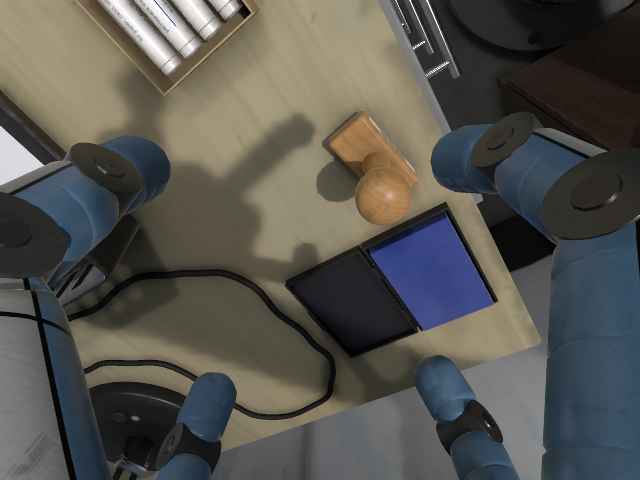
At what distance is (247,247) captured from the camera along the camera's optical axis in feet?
1.066

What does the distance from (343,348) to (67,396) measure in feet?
1.137

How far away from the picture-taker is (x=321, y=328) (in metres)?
0.372

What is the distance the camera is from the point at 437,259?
1.016ft

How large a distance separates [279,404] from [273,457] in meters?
0.535

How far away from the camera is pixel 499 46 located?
0.930 meters

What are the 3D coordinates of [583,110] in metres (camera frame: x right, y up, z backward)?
(0.431, 0.212, -0.652)

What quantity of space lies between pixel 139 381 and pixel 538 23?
1008mm

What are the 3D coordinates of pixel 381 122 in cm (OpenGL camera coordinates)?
(4.1, 7.8, -26.3)

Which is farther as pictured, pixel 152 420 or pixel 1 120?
pixel 152 420

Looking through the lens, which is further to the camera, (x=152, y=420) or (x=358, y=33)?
(x=152, y=420)

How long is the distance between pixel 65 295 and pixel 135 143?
0.237m

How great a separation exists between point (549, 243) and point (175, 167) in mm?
1039

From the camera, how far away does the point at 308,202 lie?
0.299m

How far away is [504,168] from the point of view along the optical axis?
8.5 cm

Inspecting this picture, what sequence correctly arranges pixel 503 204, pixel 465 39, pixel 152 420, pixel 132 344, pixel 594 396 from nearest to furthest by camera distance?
pixel 594 396 < pixel 132 344 < pixel 152 420 < pixel 465 39 < pixel 503 204

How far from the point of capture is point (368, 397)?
0.439 metres

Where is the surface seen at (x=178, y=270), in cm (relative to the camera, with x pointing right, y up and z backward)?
(-12.0, -2.6, -33.8)

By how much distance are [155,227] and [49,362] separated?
285mm

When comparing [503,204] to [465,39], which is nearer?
[465,39]

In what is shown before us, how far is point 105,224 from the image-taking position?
81 mm

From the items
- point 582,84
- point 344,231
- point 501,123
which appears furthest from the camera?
point 582,84

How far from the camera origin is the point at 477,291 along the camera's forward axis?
32.8 centimetres
